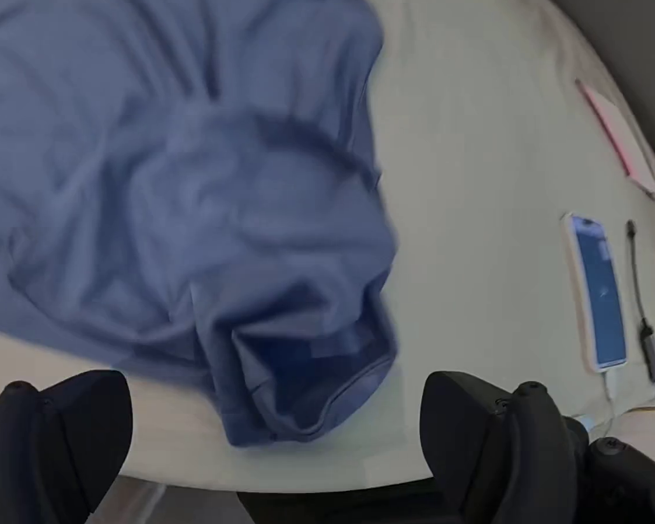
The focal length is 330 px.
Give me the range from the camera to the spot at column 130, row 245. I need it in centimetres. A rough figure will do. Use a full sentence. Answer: The spot at column 130, row 245 appears at a camera distance of 17 centimetres.
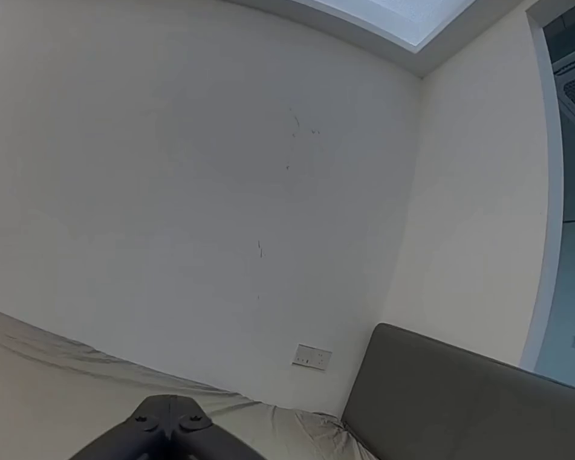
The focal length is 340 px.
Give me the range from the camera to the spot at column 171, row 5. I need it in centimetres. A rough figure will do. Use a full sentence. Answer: The spot at column 171, row 5 appears at a camera distance of 147 centimetres.
